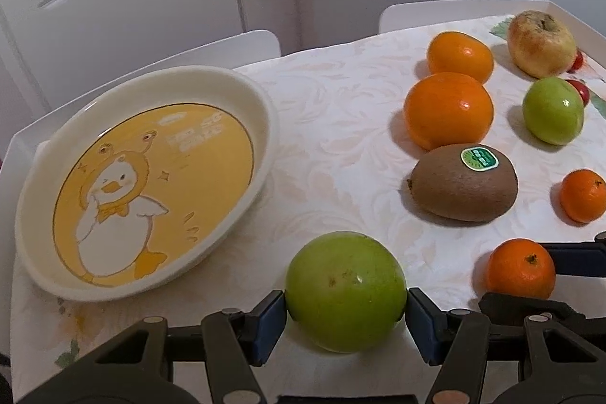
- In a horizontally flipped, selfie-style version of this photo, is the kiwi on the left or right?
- Left.
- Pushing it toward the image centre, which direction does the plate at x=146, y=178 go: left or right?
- Right.
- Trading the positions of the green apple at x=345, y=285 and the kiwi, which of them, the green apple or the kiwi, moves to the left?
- The kiwi.
